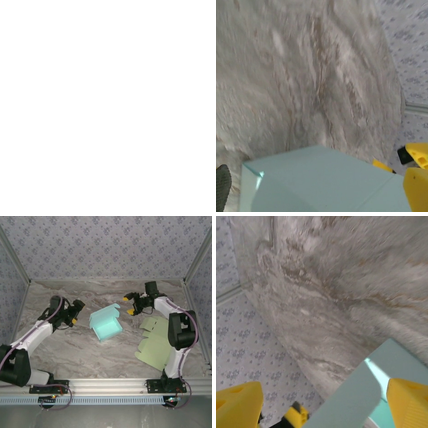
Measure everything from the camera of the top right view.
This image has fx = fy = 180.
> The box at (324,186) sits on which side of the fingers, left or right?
Easy: right.
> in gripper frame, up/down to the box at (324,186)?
Offset is 83 mm down.
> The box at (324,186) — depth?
The depth is 188 mm.
